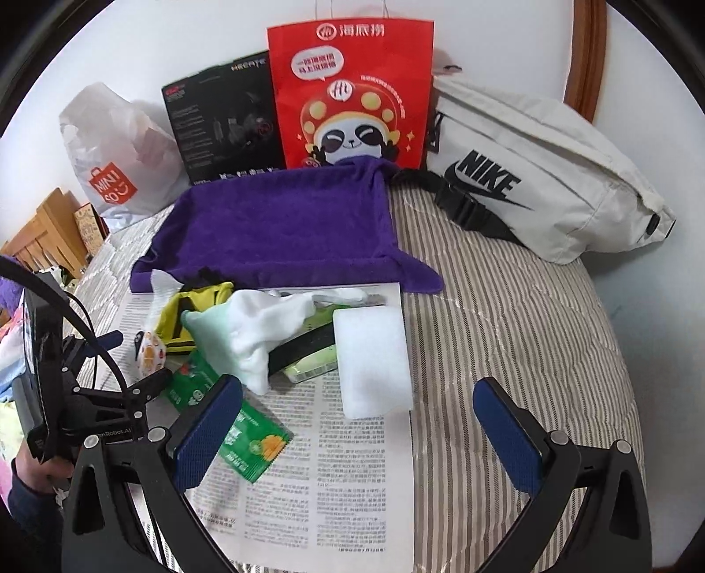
(1) To slide the green packet located at column 255, row 440 away from the plain white rectangular foam block located at column 370, row 337, which way should I push it, right or left, from the camera's view?
Solution: left
(2) If this photo were mirrored horizontally, would the green packet located at column 255, row 440 appear to the right or left of the plain white rectangular foam block located at column 370, row 337?
Solution: right
